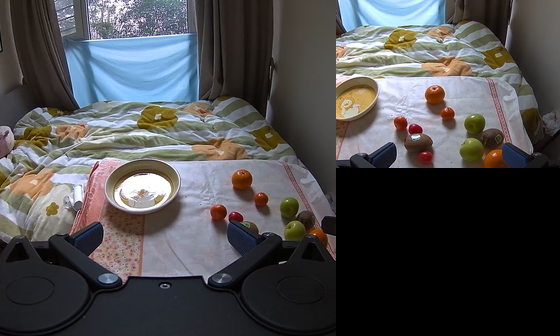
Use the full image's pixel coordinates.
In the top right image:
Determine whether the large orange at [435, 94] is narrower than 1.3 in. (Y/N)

N.

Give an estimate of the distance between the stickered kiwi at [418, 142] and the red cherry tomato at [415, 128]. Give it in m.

0.053 m.

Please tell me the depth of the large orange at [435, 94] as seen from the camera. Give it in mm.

480 mm.

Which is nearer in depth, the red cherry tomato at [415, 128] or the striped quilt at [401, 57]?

The red cherry tomato.

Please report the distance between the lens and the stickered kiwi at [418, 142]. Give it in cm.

36.8 cm.

